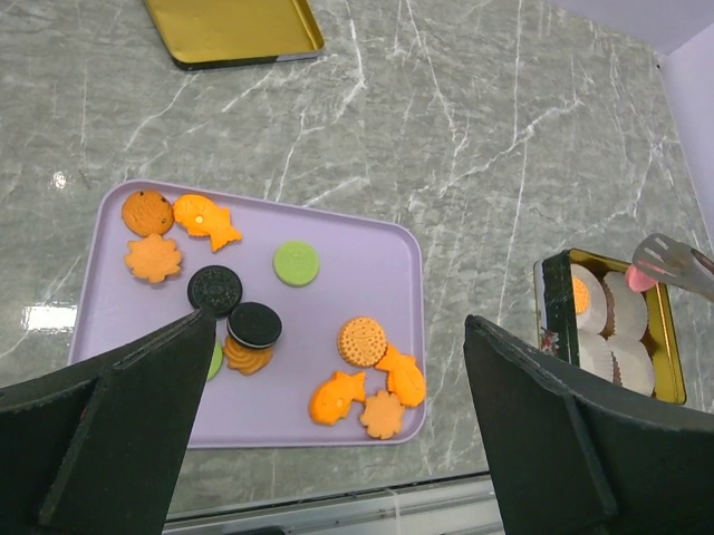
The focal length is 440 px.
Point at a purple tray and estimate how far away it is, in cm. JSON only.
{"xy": [370, 259], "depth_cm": 45.7}
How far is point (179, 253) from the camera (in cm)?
37.3
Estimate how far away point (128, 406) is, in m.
0.094
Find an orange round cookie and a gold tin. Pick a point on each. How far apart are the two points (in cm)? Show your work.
Orange round cookie: pixel (360, 339), depth: about 41.7 cm
Gold tin: pixel (553, 284), depth: about 51.5 cm
Gap across the image: about 23.5 cm
Depth gap = 51.5 - 41.7 = 9.8 cm
Total distance = sqrt(gap across the image^2 + depth gap^2) = sqrt(23.5^2 + 9.8^2) = 25.5 cm
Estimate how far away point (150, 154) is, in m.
0.402
